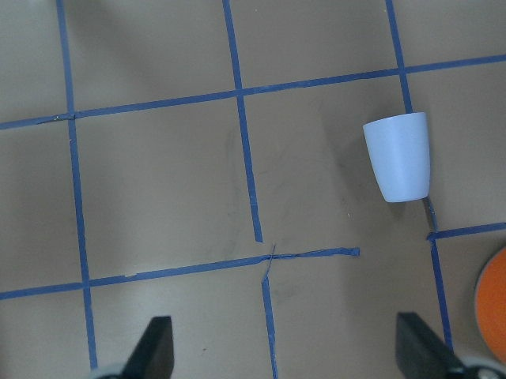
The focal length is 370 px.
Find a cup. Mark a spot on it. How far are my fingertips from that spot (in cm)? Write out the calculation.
Where the fingertips would meet: pixel (282, 322), depth ≈ 16.0 cm
Cup: pixel (398, 138), depth ≈ 45.1 cm
Forward = object depth - fingertip depth = 45.1 - 16.0 = 29.1 cm
Right of the fingertips ≈ 16.5 cm
Down from the fingertips ≈ -12.2 cm
Distance = sqrt(forward^2 + right^2 + down^2) = sqrt(29.1^2 + 16.5^2 + (-12.2)^2) = 35.6 cm
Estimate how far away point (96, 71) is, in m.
0.528
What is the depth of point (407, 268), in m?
0.506
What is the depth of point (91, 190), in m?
0.514
